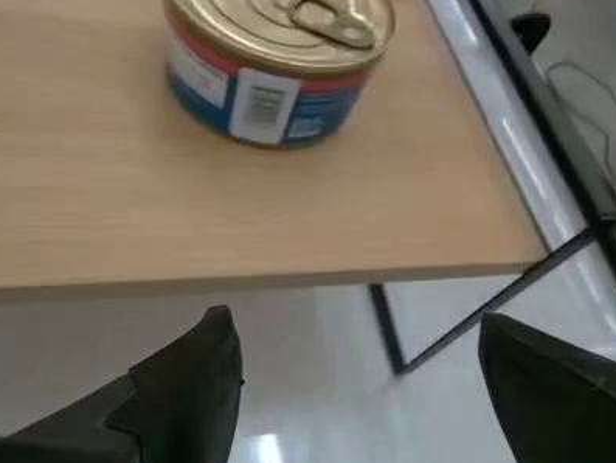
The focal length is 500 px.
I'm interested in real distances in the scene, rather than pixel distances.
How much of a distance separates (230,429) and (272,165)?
11.4 cm

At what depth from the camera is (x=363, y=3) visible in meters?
0.191

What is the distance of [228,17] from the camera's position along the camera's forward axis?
164 mm

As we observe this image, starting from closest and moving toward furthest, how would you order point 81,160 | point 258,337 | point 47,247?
point 47,247
point 81,160
point 258,337

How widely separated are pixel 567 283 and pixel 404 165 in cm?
26.8

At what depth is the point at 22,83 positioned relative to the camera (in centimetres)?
17.9

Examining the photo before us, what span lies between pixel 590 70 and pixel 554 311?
2.497 metres

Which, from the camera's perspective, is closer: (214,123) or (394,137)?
(214,123)

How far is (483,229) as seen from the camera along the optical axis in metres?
0.200

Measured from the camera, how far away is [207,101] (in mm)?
178

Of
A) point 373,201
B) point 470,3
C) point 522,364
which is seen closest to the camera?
point 522,364

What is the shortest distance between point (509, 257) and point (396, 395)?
15.0 centimetres

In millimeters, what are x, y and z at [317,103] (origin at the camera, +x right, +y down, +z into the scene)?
(3, -45, 176)

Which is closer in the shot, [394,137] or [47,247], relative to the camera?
[47,247]

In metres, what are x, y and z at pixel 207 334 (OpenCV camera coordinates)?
(-0.018, 0.019, 0.091)

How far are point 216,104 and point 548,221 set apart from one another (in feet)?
0.477

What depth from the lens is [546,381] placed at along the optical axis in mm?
78

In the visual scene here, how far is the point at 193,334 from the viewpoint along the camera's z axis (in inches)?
3.65

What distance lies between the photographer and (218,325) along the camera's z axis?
97mm

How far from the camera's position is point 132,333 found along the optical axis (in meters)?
0.290

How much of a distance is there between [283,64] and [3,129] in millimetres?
95

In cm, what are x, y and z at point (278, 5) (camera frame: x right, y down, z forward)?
(-1.0, -7.9, 17.6)

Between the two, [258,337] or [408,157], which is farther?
[258,337]
